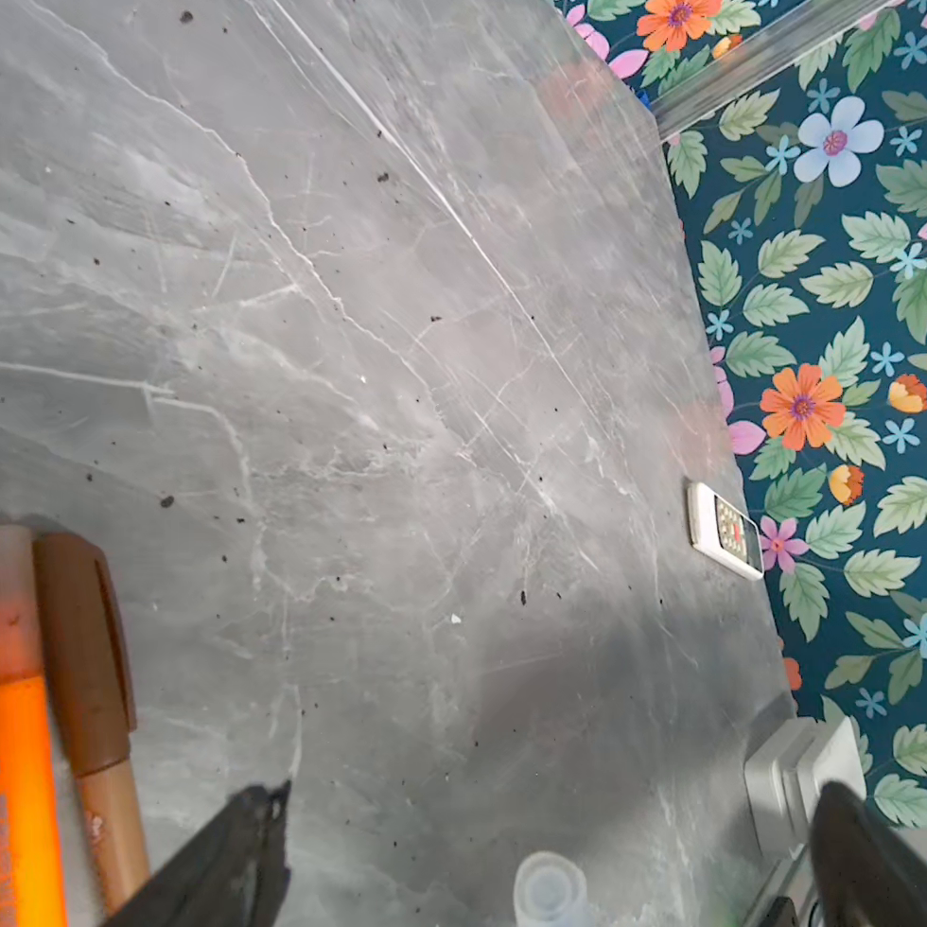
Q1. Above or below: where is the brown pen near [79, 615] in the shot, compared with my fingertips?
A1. Above.

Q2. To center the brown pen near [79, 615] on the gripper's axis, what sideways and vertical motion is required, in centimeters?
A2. left by 12.2 / down by 2.1

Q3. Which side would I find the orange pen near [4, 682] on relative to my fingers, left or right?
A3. left

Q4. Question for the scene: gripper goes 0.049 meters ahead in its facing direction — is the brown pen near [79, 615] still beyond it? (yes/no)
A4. Yes.

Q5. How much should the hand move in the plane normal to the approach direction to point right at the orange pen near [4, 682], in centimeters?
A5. left by 12.9 / down by 2.4

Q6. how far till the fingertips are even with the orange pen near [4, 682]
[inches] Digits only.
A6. 2.1

